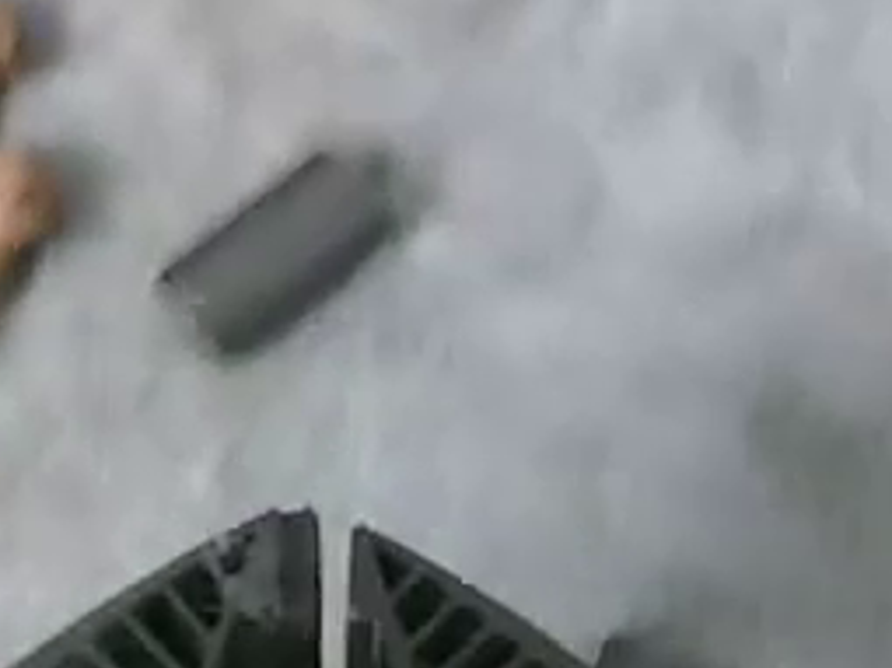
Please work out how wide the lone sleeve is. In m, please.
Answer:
0.017 meters.
